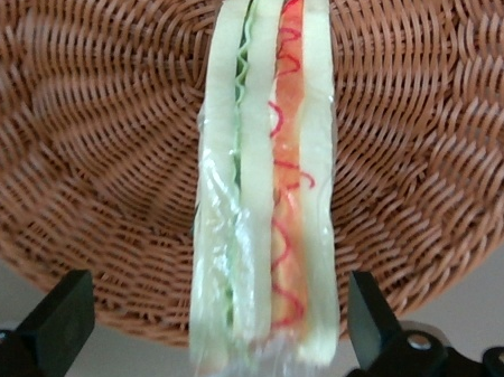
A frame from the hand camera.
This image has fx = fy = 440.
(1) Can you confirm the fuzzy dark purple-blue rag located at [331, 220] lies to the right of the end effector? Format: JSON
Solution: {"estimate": null}
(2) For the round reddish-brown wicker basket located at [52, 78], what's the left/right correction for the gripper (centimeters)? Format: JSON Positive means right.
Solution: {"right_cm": -9.5}
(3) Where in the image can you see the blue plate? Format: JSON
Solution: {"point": null}
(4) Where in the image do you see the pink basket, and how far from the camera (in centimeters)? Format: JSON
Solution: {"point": null, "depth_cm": null}
